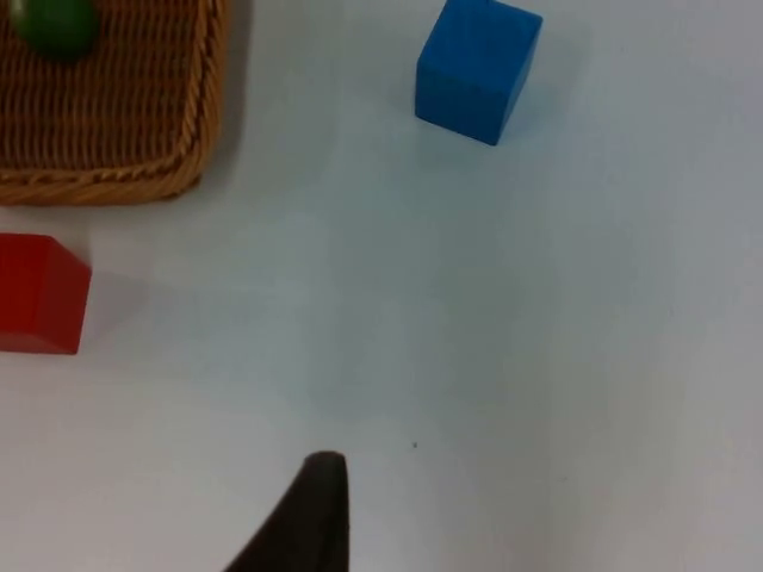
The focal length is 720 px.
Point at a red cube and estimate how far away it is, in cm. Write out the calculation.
Location: (43, 279)
Edge pixels: (45, 236), (45, 353)
Size in pixels = 353 - 236 = 117 px
Physical size ≈ 5.9 cm
Depth = focal length × physical size / size in pixels = 720 × 5.9 / 117 = 36.3 cm
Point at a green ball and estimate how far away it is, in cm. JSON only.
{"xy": [60, 29], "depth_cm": 39.4}
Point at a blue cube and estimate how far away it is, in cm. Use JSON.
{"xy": [475, 60], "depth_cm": 36.3}
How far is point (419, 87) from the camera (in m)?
0.383
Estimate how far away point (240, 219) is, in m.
0.395
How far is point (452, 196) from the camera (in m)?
0.397
